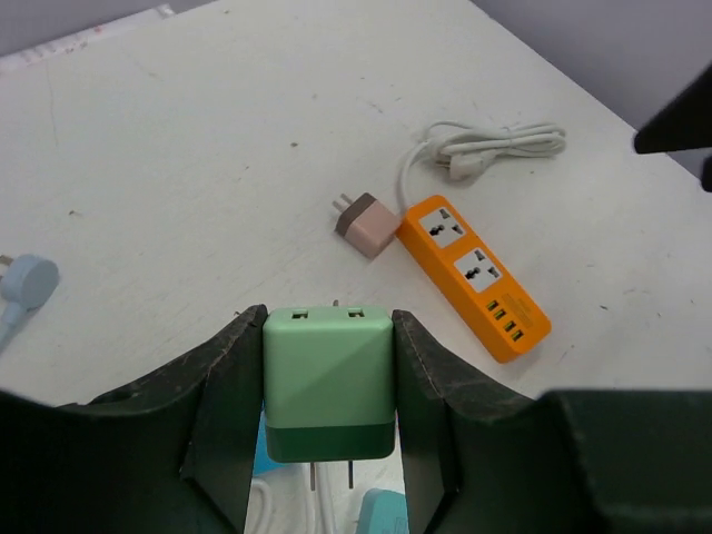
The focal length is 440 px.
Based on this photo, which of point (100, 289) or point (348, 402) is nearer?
point (348, 402)

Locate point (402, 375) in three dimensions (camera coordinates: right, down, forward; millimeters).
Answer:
(15, 30, 124)

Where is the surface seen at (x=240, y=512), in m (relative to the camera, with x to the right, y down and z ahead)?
(-0.027, 0.061, 0.109)

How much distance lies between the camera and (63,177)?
37.3cm

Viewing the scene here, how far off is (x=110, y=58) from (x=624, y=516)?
1.772 ft

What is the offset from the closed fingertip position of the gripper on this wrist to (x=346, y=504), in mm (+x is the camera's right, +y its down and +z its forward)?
(5, 149, 158)

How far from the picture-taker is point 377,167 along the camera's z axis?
17.66 inches

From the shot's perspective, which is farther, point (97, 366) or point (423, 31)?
point (423, 31)

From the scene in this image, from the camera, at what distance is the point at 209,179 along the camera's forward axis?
40.1 cm

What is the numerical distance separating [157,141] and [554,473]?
0.441m

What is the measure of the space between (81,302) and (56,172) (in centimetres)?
12.6

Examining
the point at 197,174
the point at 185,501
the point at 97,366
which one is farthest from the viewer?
the point at 197,174

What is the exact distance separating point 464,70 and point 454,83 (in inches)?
1.29

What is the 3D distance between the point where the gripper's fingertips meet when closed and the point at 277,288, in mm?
225

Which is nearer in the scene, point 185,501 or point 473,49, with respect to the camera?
point 185,501

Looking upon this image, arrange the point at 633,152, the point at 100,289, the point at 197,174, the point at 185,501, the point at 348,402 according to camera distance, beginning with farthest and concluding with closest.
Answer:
the point at 633,152 > the point at 197,174 > the point at 100,289 > the point at 348,402 > the point at 185,501

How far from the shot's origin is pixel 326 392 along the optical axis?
0.130 metres

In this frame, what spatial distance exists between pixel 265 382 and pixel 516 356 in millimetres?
289

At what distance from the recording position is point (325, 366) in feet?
0.424

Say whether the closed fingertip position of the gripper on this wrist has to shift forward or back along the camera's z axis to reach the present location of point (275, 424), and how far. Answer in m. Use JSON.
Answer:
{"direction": "back", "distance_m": 0.019}

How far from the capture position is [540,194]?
1.574 feet

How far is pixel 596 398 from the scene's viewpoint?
0.111ft

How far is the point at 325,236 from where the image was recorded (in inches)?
15.77

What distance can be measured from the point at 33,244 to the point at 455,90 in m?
0.467

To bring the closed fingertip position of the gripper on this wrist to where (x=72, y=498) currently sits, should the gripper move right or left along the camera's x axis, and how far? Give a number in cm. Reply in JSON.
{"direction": "left", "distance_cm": 2.6}

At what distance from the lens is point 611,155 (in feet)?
1.754

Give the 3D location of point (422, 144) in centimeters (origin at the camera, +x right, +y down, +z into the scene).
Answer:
(7.7, -13.1, 44.9)
